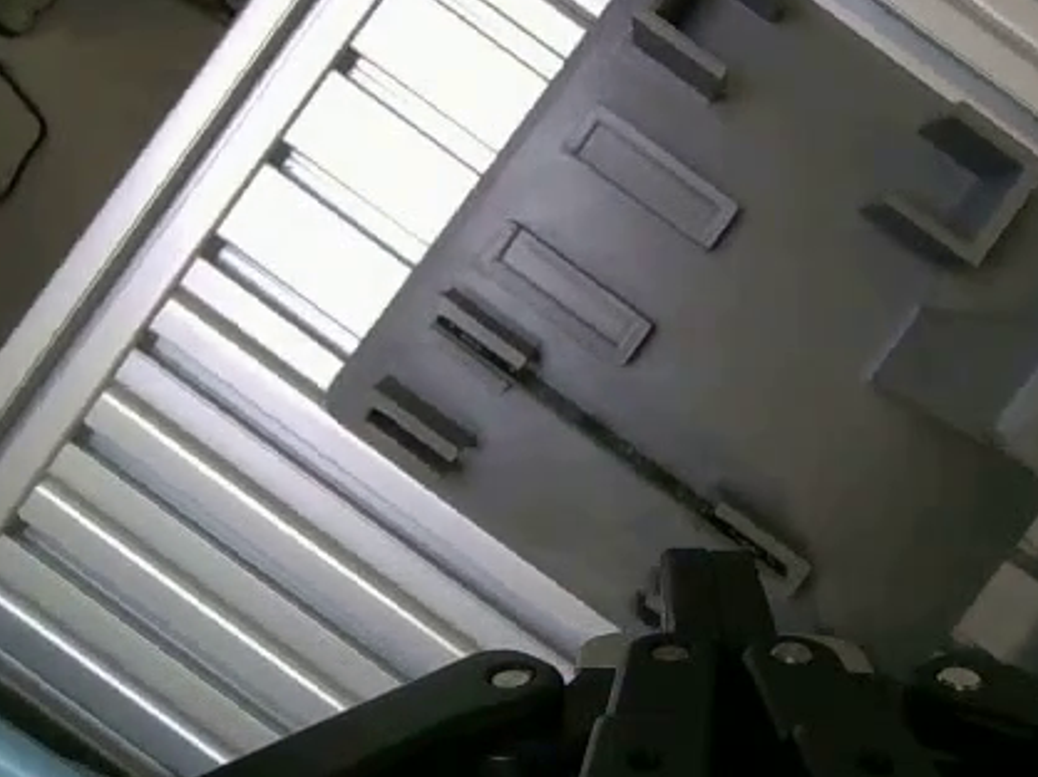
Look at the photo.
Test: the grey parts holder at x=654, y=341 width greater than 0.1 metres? yes
